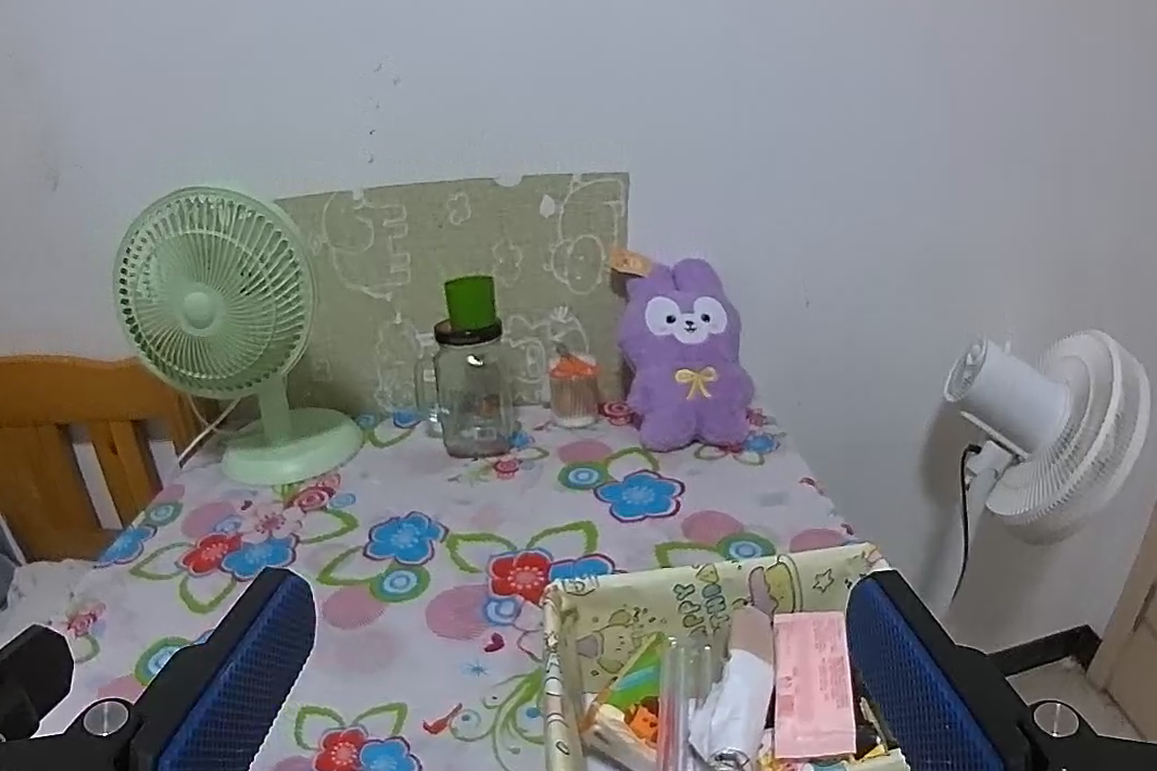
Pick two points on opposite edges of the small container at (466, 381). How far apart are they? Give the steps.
Actual span ≈ 18.7 cm
Edges: (451, 280), (473, 457)
Apparent span = √((473 − 451)² + (457 − 280)²) = 178 px
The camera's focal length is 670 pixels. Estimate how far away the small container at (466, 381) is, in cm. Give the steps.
Depth = focal length × actual span ÷ apparent span = 670 × 18.7 ÷ 178 = 70.4 cm
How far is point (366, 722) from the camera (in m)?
0.368
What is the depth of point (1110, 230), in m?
0.777
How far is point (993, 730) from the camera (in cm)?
6.5
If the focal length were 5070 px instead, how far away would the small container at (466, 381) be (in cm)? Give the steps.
Depth = focal length × actual span ÷ apparent span = 5070 × 18.7 ÷ 178 = 532.6 cm
